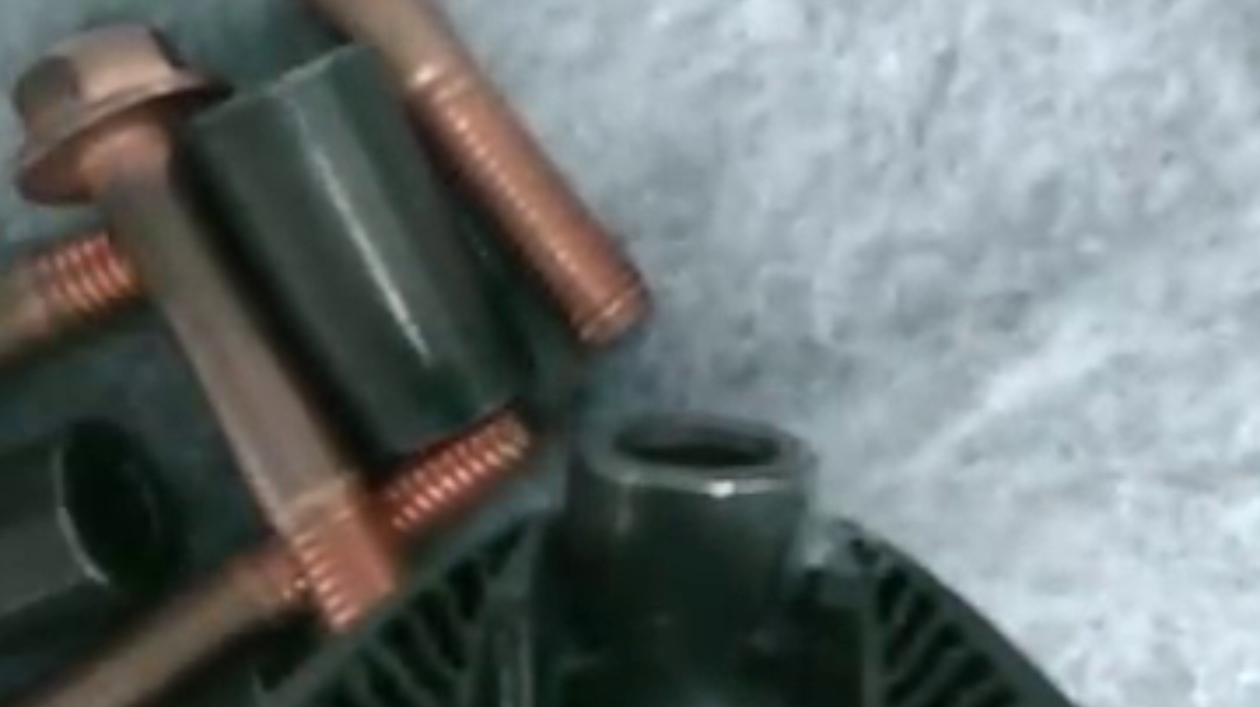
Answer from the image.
For a two-finger grasp, how wide is the black sleeve? Reply in plain English. Answer: Edge to edge, the black sleeve spans 0.016 metres.
how long the black sleeve is? Reply in plain English. Answer: Based on the photo, the length of the black sleeve is estimated at 0.033 metres.
